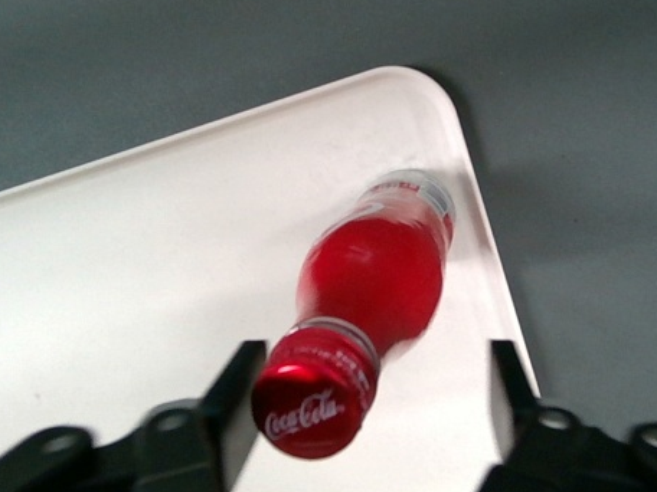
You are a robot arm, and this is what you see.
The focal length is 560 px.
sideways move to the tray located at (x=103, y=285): Left 0.17 meters
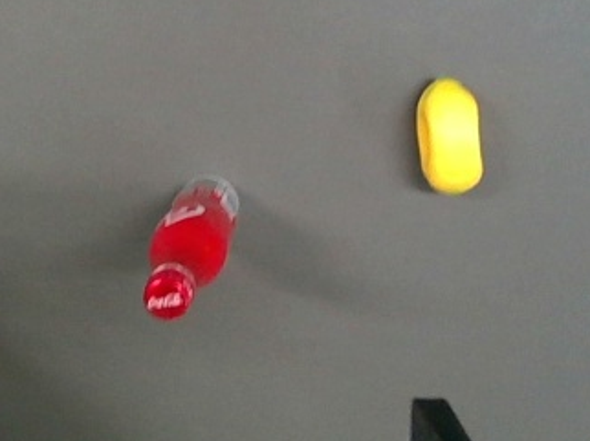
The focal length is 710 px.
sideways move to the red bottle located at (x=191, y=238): Left 0.02 meters
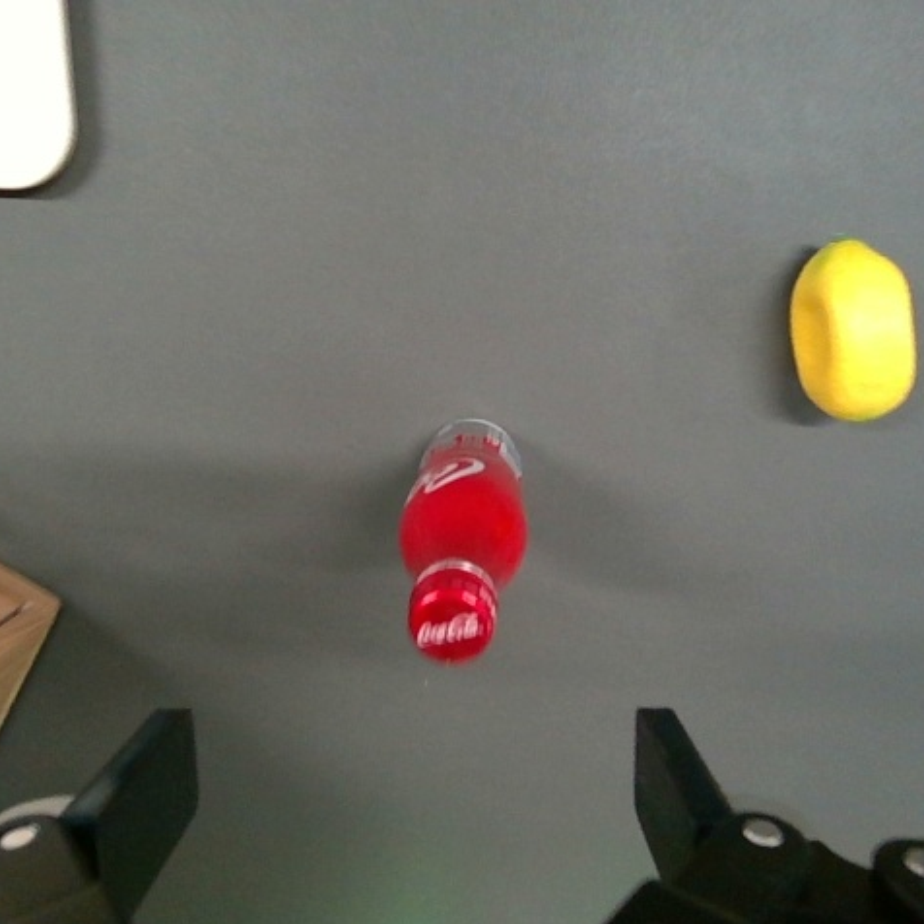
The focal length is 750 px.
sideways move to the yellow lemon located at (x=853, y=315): Right 0.19 meters
